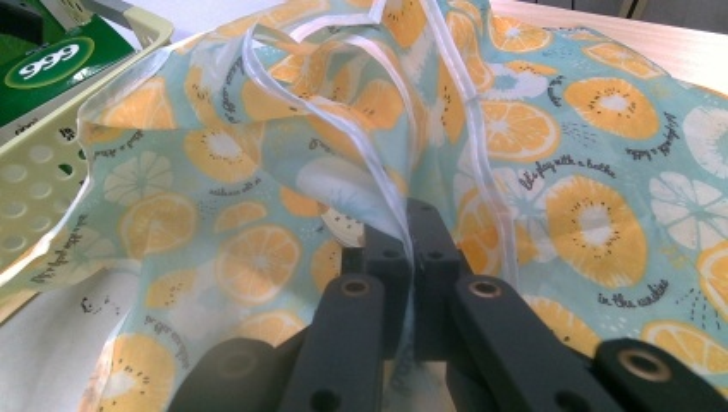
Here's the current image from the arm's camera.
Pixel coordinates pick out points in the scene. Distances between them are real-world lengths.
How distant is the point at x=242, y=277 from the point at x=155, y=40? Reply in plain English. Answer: Between the point at x=155, y=40 and the point at x=242, y=277, the distance is 16.2cm.
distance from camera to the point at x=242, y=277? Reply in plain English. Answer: The image puts the point at x=242, y=277 at a depth of 20.8cm.
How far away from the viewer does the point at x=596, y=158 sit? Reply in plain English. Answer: The point at x=596, y=158 appears at a camera distance of 17.9cm.
